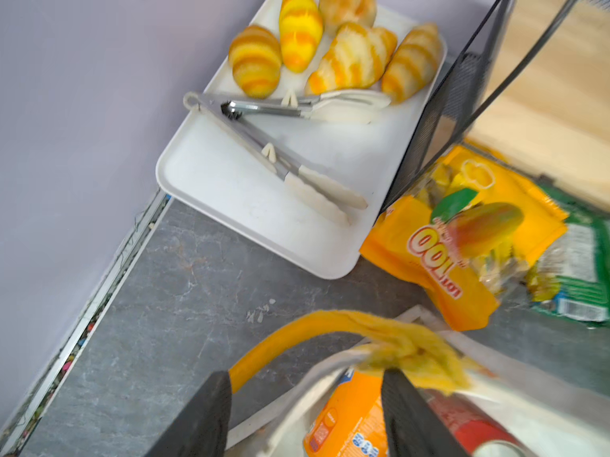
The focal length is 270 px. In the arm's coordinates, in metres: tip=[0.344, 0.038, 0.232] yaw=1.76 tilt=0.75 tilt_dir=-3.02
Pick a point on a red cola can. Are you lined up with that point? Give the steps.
Red cola can: at (471, 427)
Spot straight below the gripper: (285, 339)
Offset right in the picture ≈ 0.139 m
Offset up in the picture ≈ -0.053 m
Picture right, in the arm's axes = (cos(yaw), sin(yaw)) = (cos(1.76), sin(1.76)) = (-0.188, 0.982)
Picture up, in the arm's axes = (-sin(yaw), cos(yaw)) = (-0.982, -0.188)
Move = offset right · picture right + offset up · picture up = 0.139 · (-0.188, 0.982) + (-0.053) · (-0.982, -0.188) = (0.026, 0.146) m
Goal = tip + move = (0.344, 0.038) + (0.026, 0.146) = (0.370, 0.184) m
Distance to move = √(0.026² + 0.146²) = 0.148 m
Lined up (within 0.02 m)? 0.148 ≥ 0.02, so no
